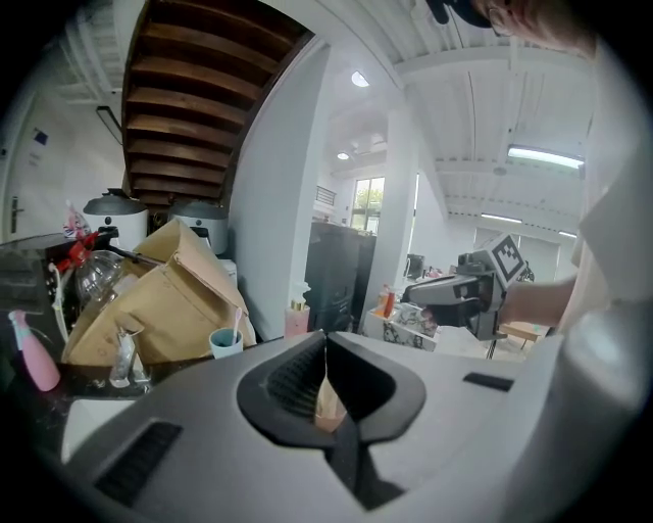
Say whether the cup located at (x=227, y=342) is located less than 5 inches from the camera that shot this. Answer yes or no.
No
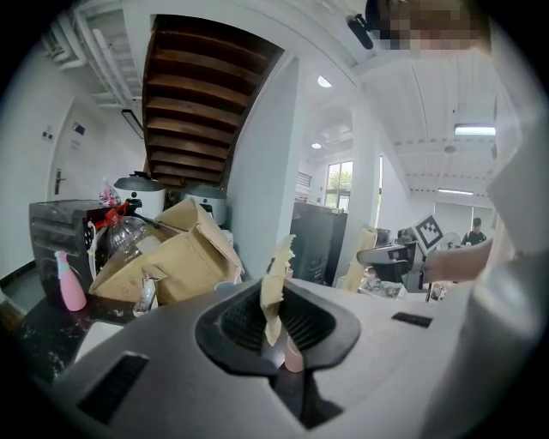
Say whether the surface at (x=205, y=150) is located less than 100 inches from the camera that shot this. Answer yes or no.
Yes
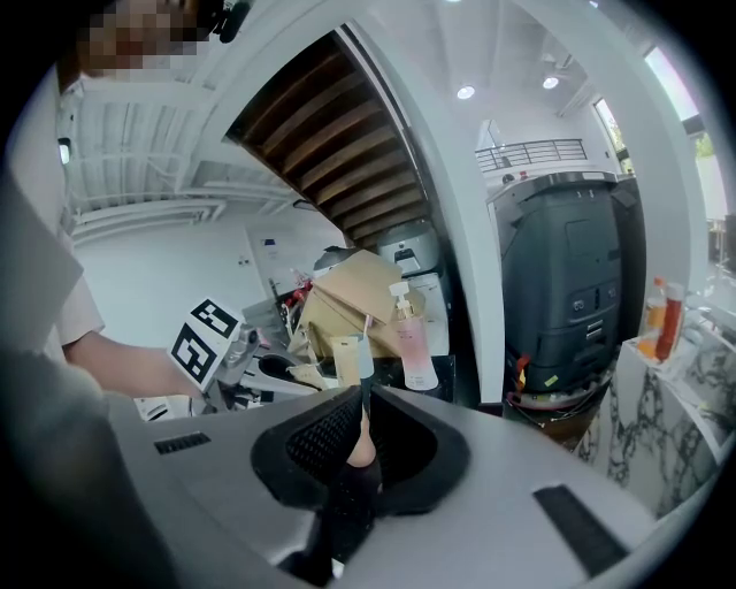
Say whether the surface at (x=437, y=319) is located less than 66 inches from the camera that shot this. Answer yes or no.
Yes
